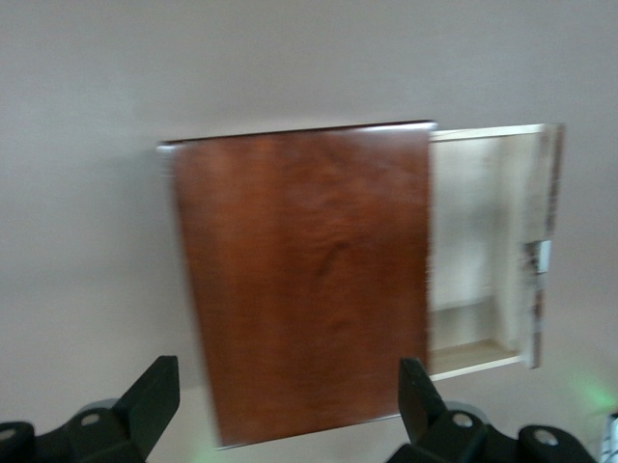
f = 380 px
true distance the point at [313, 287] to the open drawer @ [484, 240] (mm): 401
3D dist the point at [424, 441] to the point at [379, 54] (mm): 560
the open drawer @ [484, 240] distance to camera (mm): 653
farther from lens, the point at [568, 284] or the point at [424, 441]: point at [568, 284]
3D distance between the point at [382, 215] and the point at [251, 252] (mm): 138
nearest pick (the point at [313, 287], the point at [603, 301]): point at [313, 287]
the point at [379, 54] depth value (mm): 548
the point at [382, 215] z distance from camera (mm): 384
